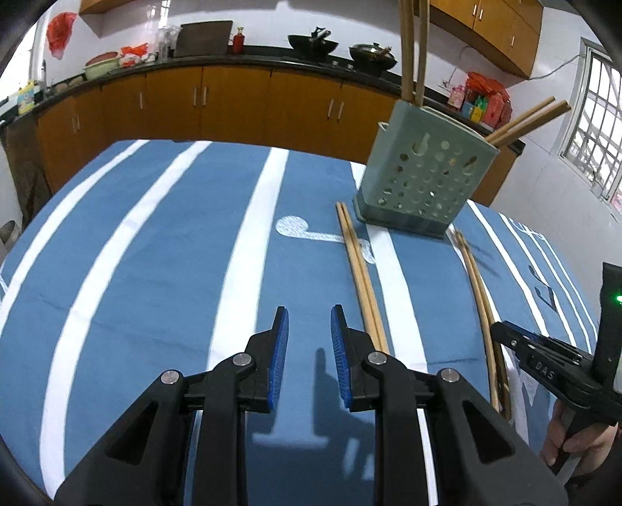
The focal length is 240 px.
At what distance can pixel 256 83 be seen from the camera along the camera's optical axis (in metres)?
1.009

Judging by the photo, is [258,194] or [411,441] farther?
[258,194]

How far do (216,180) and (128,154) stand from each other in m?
0.196

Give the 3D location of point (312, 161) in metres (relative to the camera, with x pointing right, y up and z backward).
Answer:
(0.004, 0.140, -0.352)

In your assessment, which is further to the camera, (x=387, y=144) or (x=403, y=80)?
(x=387, y=144)

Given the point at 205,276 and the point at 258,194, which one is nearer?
the point at 205,276

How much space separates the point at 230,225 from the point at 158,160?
0.189 metres

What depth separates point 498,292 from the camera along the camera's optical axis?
237 millimetres

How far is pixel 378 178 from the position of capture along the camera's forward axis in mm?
233

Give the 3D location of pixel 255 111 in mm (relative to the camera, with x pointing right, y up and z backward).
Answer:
(-298, 769, -1127)

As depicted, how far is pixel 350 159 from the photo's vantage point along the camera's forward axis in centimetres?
138.6

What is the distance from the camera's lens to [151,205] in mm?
216

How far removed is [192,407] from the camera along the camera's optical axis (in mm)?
61

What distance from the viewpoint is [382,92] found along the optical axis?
42.26 inches

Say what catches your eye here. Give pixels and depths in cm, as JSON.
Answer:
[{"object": "blue striped tablecloth", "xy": [156, 273], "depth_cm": 16.5}, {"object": "grey-green perforated utensil holder", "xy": [420, 183], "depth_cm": 22.9}]

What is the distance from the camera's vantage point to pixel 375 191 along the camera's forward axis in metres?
0.243

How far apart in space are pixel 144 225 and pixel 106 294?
0.083 meters

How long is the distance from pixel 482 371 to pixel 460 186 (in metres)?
0.197
